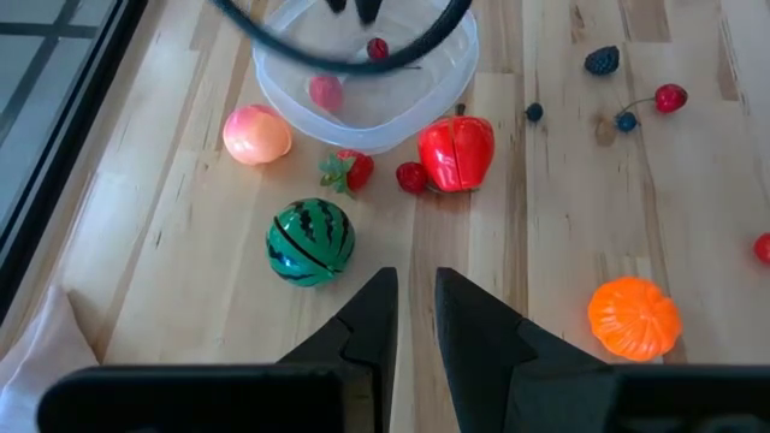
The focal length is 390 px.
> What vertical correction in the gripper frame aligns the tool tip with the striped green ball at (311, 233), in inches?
It's 1.5 inches down.
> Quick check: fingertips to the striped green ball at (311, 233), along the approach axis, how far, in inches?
5.4 inches or so.
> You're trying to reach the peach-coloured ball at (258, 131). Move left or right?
Pretty sure it's left.
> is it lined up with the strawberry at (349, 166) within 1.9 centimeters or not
No
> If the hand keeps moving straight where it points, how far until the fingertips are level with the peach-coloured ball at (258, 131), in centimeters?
Still 21.7 centimeters.
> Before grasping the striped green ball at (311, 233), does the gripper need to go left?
Yes
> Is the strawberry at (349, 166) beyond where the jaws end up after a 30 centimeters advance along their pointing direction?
No
